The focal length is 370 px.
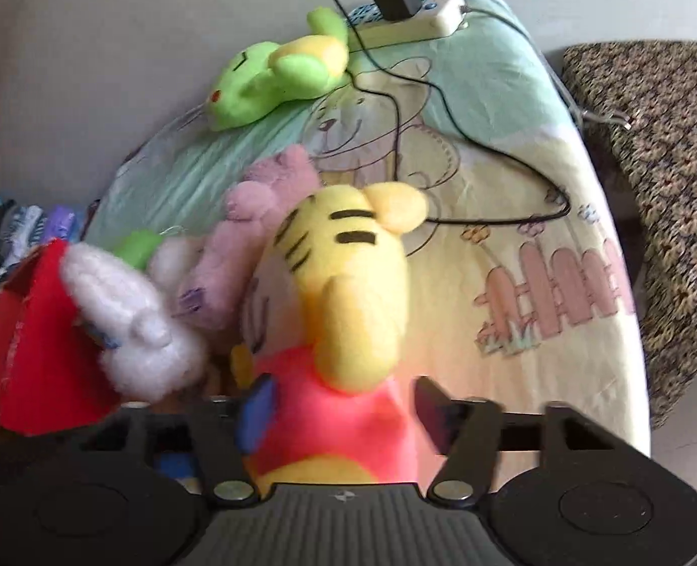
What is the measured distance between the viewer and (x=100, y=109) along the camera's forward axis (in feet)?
1.862

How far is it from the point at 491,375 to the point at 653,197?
0.959ft

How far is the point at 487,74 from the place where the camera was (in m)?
0.277

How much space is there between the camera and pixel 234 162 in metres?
0.397

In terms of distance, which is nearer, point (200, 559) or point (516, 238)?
point (200, 559)

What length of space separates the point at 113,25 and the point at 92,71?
11.6 centimetres

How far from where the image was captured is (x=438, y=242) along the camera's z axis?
23.0 centimetres

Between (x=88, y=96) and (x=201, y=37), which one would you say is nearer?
(x=201, y=37)

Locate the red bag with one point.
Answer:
[29, 344]

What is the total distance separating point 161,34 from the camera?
1.468ft

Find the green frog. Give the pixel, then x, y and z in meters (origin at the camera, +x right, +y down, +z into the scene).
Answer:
(270, 78), at (-0.079, -0.210, 0.340)

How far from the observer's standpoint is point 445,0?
0.312 m

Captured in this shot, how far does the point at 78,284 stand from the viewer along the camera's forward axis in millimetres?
175

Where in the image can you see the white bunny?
[135, 324]

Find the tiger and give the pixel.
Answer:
(346, 284)

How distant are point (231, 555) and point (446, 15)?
43.3cm

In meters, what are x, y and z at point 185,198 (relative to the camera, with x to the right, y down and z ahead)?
(-0.195, -0.102, 0.416)

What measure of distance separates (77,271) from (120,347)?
0.051 meters

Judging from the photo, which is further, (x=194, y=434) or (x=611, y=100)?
(x=611, y=100)

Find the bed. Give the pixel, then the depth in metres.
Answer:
(522, 204), 0.213 metres

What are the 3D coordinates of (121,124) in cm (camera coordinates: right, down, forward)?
(-45.4, -32.1, 60.6)

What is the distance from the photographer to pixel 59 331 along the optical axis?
0.871 ft

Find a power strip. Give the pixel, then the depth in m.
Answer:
(416,17), 0.320 m
